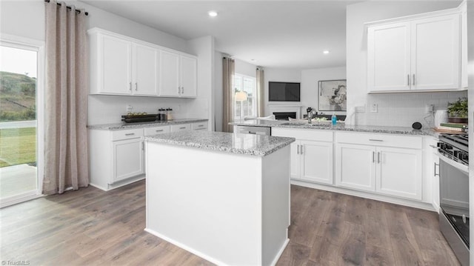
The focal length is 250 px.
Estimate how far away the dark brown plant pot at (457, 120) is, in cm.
265.4
